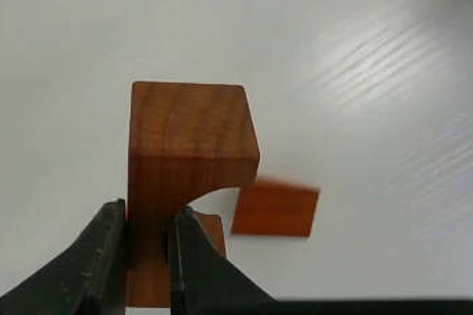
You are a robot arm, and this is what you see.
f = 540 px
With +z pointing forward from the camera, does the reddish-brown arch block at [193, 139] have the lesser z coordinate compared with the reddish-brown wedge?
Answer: Yes.
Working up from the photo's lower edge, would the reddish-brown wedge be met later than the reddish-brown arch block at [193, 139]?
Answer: No.
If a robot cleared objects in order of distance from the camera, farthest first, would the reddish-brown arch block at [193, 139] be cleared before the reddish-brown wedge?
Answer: No.
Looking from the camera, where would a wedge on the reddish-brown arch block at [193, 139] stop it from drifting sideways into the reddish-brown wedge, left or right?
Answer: Right.
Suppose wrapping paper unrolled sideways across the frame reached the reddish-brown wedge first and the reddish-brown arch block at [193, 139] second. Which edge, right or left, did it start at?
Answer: Right.
